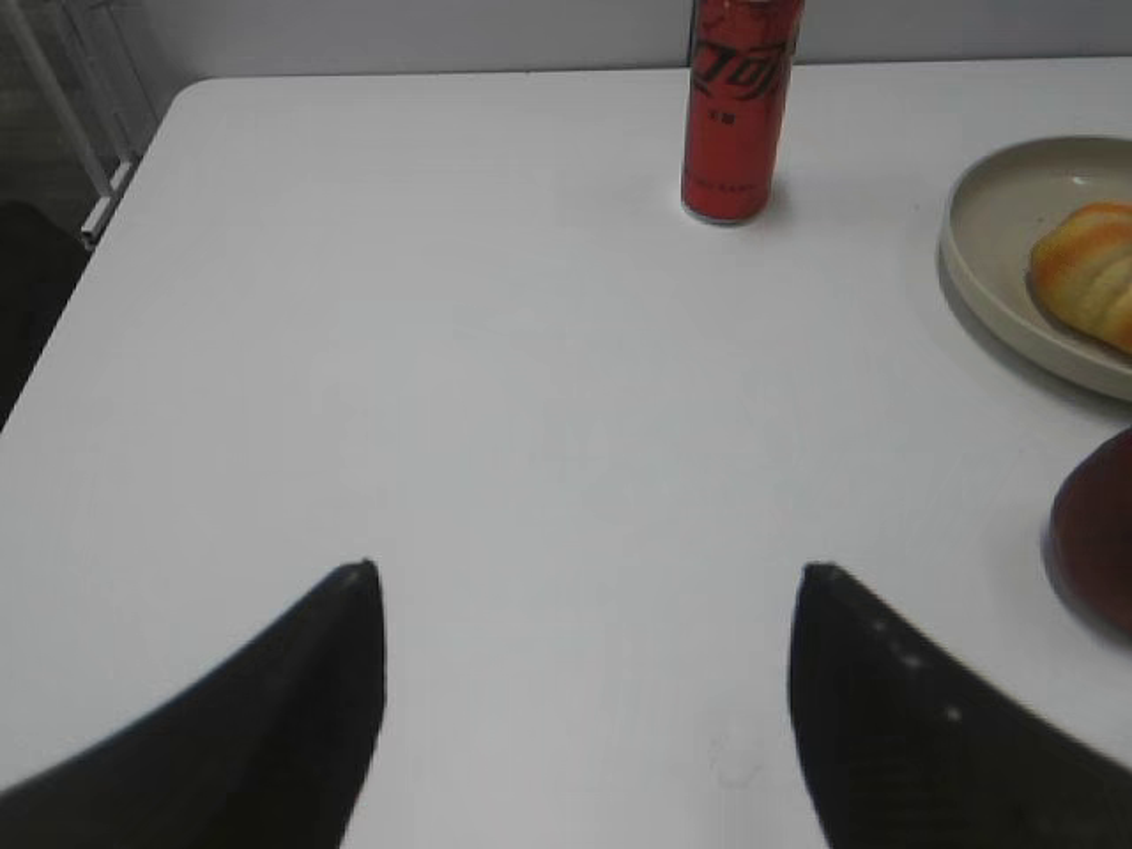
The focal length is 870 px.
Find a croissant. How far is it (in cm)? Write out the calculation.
Location: (1092, 269)
Edges: (1079, 209), (1079, 333)
Apparent size = 333 − 209 = 124 px
Physical size ≈ 6.9 cm
Distance = focal length × physical size ÷ apparent size = 870 × 6.9 ÷ 124 = 48.4 cm
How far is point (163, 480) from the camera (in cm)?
43.4
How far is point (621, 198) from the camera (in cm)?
57.6
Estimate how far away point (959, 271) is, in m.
0.477
